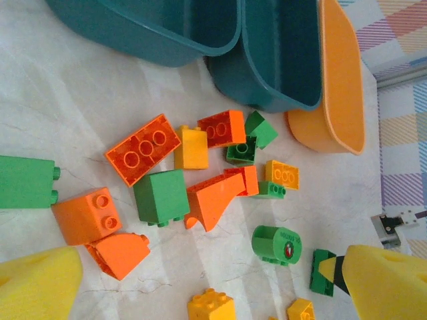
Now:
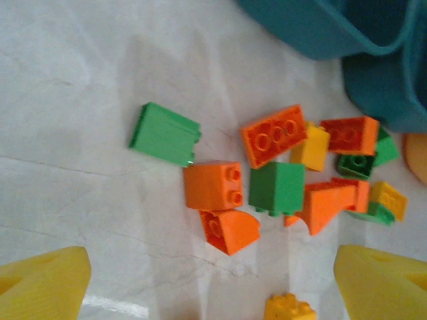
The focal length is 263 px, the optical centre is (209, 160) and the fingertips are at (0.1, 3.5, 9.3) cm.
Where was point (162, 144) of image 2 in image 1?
[11, 192]
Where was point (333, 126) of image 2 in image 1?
[208, 123]
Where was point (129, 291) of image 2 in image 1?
out of view
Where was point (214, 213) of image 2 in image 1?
[92, 244]
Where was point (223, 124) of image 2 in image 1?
[89, 151]
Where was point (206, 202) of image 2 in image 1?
[82, 235]
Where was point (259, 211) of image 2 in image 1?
[151, 225]
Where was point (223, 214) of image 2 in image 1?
[101, 242]
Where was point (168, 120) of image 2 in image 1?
[13, 167]
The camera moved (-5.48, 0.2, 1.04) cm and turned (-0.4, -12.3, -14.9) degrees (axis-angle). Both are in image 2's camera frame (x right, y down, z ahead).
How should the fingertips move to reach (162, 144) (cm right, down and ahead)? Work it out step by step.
Same point in image 1: (11, 192)
Lens distortion: small
Corrected for the turn = (11, 192) rotated by (0.4, 12.3, 14.9) degrees = (87, 147)
Disparity in x = 87 - 162 = -75 px
Pixels from centre = 87 - 209 = -122 px
Depth = (focal length × move right - pixels from centre × move ahead) / disparity = (263 × (-5.48) - (-122) × 1.04) / (-75) = (-1441.24 - (-126.88)) / (-75) = -1314.36 / (-75) = 17.5 cm
Right of the camera = (x - centre x) × depth / focal length = (162 - 209) × 17.5 / 263 = -3.1 cm
Down from the camera = (y - centre y) × depth / focal length = (144 - 160) × 17.5 / 263 = -1.1 cm
From the fingertips = (right, down, depth) - fingertips = (-3.1, -1.1, 17.5) - (0.1, 3.5, 9.3) = (-3.2, -4.6, 8.2) cm
Between the fingers? no
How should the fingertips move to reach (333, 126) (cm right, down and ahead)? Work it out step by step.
Same point in image 1: (208, 123)
Lens distortion: small
Corrected for the turn = (208, 123) rotated by (0.4, 12.3, 14.9) degrees = (275, 129)
Disparity in x = 275 - 333 = -58 px
Pixels from centre = 275 - 209 = 66 px
Depth = (focal length × move right - pixels from centre × move ahead) / disparity = (263 × (-5.48) - 66 × 1.04) / (-58) = (-1441.24 - 68.64) / (-58) = -1509.88 / (-58) = 26.0 cm
Right of the camera = (x - centre x) × depth / focal length = (333 - 209) × 26.0 / 263 = 12.3 cm
Down from the camera = (y - centre y) × depth / focal length = (126 - 160) × 26.0 / 263 = -3.4 cm
From the fingertips = (right, down, depth) - fingertips = (12.3, -3.4, 26.0) - (0.1, 3.5, 9.3) = (12.2, -6.9, 16.7) cm
Between the fingers? no
